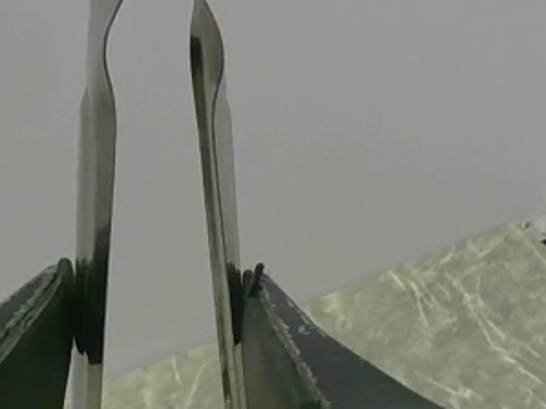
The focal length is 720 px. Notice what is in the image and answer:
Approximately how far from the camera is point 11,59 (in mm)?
384

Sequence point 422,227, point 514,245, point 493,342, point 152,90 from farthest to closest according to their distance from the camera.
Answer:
1. point 514,245
2. point 422,227
3. point 493,342
4. point 152,90

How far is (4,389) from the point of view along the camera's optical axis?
0.090 metres

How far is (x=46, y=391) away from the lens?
0.381ft

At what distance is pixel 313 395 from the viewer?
0.083 m

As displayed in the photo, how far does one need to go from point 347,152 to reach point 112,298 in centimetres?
21.6

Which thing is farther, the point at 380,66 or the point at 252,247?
the point at 252,247

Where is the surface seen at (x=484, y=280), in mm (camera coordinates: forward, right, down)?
(698, 196, 71)

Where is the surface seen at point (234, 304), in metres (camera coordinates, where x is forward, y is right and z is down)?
(0.140, -0.008, 0.019)

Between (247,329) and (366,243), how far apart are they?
0.534 metres

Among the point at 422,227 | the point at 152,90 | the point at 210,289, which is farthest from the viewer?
the point at 422,227

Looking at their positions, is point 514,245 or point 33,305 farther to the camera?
point 514,245

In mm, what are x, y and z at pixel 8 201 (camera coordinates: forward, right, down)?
(432, -166, -2)

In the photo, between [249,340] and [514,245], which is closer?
[249,340]

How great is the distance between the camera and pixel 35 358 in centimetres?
10.8

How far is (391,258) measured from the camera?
69.0 centimetres

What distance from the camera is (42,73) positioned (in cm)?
39.9

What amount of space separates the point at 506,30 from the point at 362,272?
0.243 meters

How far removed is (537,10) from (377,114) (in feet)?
0.532

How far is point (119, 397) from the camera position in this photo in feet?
1.800

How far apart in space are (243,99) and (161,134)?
63 mm

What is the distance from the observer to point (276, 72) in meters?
0.492

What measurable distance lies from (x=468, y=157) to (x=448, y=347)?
17.1 centimetres
